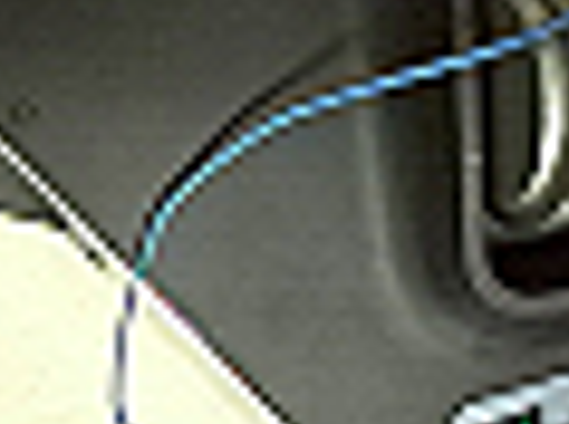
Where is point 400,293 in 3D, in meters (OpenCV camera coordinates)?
(0.055, 0.039, 0.413)

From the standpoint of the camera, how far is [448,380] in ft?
1.407

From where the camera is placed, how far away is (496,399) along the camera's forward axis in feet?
1.433

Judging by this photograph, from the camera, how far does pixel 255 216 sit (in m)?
0.393

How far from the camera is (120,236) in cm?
38.2

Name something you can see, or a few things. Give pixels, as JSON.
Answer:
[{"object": "blue cable", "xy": [371, 91]}]

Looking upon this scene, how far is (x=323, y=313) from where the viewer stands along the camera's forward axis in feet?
1.329

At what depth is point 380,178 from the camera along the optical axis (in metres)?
0.401

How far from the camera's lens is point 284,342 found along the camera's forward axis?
1.323 ft

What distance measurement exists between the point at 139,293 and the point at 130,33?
4.24 inches

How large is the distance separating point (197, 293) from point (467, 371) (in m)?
0.140

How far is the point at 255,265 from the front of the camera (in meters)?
0.396

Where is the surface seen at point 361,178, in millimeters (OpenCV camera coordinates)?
(35, -15, 400)

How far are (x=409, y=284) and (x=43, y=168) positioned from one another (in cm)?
16.5

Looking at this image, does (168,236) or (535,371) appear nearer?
(168,236)

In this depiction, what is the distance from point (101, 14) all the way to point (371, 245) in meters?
0.150
